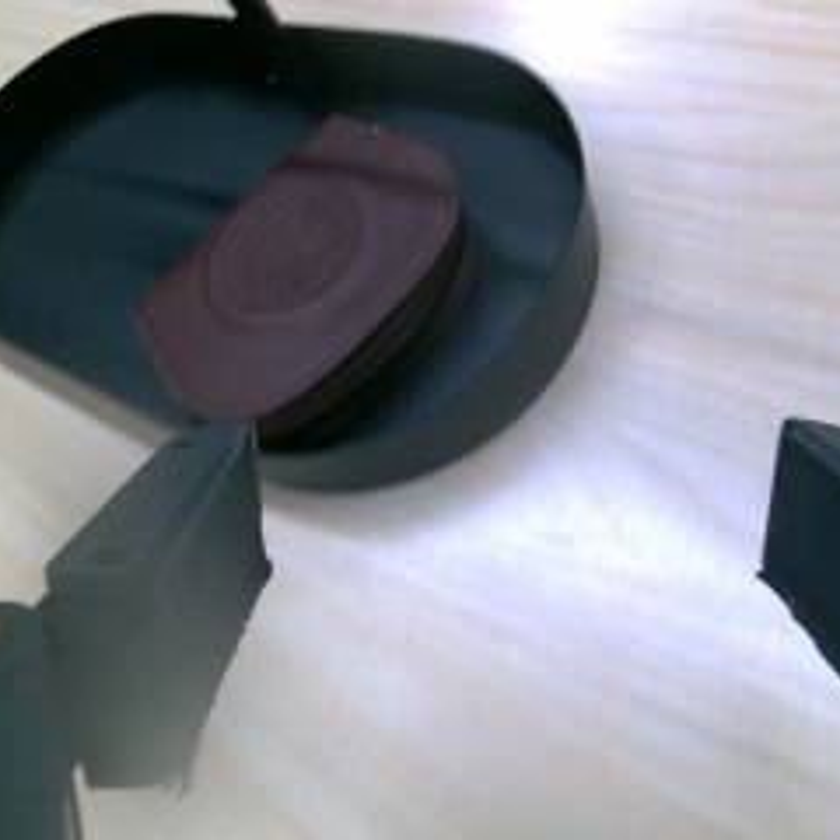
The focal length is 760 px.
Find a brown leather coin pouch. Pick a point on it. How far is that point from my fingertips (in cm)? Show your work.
Where the fingertips would meet: pixel (506, 463), depth ~ 11.2 cm
Brown leather coin pouch: pixel (309, 299), depth ~ 22.1 cm
Ahead = object depth - fingertip depth = 22.1 - 11.2 = 10.9 cm
Right of the fingertips ~ -4.9 cm
Down from the fingertips ~ -4.1 cm
Distance = sqrt(ahead**2 + right**2 + down**2) = sqrt(10.9**2 + (-4.9)**2 + (-4.1)**2) = 12.6 cm
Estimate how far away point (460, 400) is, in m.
0.193
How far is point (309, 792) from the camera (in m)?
0.188
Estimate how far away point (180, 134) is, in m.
0.326
